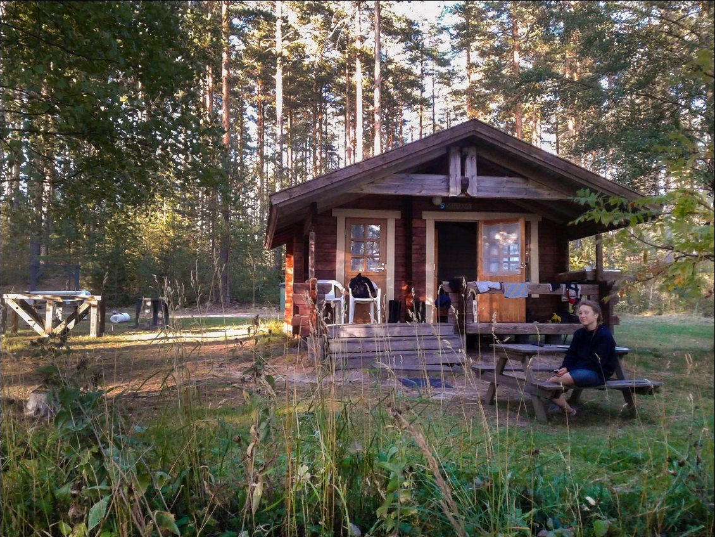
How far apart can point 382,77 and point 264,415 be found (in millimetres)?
22849

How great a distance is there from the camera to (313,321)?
7.08 metres

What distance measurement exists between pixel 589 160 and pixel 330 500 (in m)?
8.53

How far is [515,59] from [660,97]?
2.79m

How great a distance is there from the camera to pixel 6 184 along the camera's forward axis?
13.5 ft

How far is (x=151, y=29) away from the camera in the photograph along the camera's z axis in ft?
19.1

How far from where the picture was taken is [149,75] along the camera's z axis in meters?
5.74

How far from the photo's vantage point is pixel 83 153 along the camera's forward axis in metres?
5.92

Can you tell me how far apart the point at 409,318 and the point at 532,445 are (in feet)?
24.4

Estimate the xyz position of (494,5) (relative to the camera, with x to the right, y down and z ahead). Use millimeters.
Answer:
(1174, -2256, 4395)

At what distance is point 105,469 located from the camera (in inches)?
79.6

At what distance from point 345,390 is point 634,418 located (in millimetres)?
2801

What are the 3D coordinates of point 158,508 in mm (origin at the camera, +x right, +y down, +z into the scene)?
(-810, 978, 2086)

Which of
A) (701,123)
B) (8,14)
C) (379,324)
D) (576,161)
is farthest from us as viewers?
(576,161)

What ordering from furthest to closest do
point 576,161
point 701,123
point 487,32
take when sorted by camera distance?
point 576,161
point 487,32
point 701,123

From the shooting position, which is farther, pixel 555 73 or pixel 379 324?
pixel 379 324

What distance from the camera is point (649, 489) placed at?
216cm

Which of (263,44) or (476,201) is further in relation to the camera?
(263,44)

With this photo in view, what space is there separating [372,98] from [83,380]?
79.0 ft

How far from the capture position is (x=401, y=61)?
2394 cm

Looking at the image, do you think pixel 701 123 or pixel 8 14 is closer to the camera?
pixel 701 123

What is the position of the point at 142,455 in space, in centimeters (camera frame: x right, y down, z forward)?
(-87, 75, 206)

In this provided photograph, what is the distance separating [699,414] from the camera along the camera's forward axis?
1.90 m
